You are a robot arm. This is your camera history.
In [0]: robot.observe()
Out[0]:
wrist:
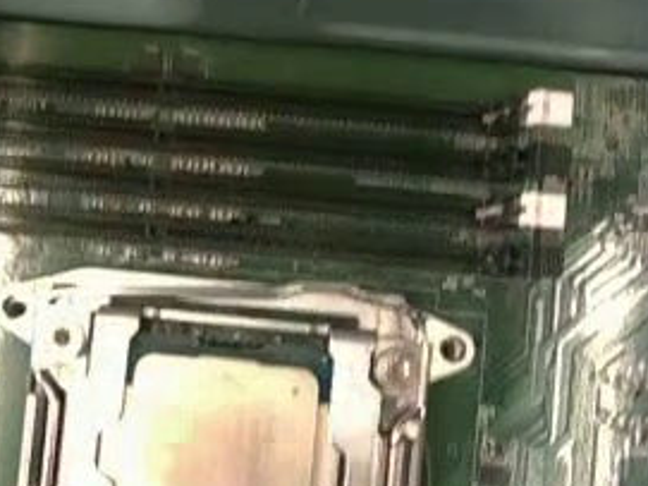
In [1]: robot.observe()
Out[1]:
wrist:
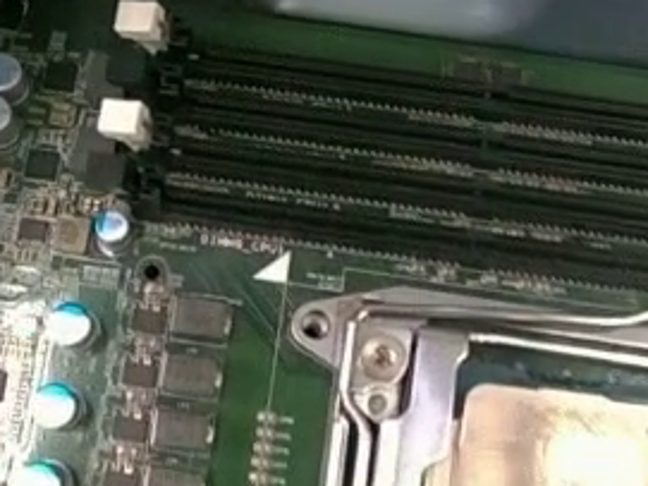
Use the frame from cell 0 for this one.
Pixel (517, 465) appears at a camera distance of 20.5 cm.
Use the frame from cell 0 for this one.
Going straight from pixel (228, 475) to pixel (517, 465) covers 6.2 cm.
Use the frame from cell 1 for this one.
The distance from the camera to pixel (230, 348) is 17.7 cm.
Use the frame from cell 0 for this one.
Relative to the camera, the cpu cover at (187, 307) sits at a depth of 19.8 cm.
